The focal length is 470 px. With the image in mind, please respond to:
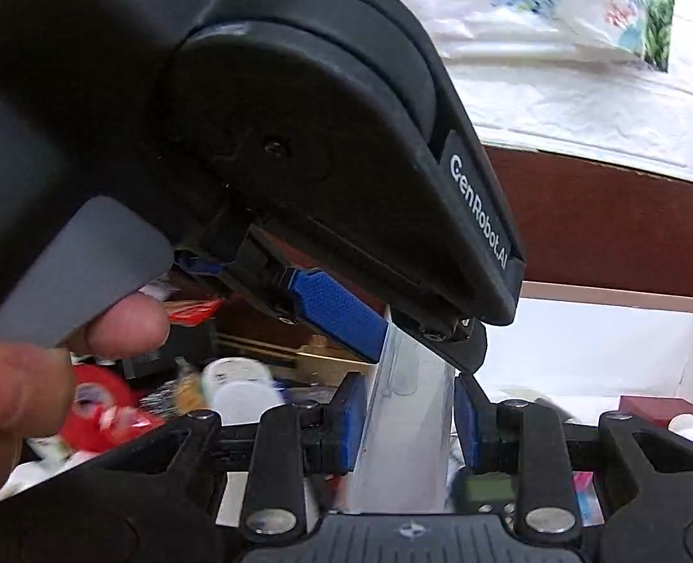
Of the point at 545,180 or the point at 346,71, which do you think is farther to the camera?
the point at 545,180

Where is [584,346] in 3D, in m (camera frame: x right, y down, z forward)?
(0.215, 0.061, 0.394)

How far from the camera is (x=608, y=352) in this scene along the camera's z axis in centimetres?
39.0

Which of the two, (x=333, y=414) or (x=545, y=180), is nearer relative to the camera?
(x=333, y=414)

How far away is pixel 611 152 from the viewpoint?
38.0 centimetres

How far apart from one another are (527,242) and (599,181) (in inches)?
3.31

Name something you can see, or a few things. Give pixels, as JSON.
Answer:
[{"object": "case", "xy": [401, 442]}]

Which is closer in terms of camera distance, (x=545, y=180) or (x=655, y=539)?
(x=655, y=539)

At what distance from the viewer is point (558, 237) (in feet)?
1.256

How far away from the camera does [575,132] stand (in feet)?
1.254

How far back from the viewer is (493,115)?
0.394 metres

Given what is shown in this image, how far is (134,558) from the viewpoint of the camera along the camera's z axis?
0.158ft

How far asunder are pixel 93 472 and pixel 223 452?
29mm

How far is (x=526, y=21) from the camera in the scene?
1.100 ft

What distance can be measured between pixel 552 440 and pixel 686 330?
0.400 metres

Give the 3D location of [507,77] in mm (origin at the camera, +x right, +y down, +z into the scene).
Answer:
(140, -184, 380)

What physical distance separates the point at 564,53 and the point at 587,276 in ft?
0.656

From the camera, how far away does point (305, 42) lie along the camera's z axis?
0.046 m
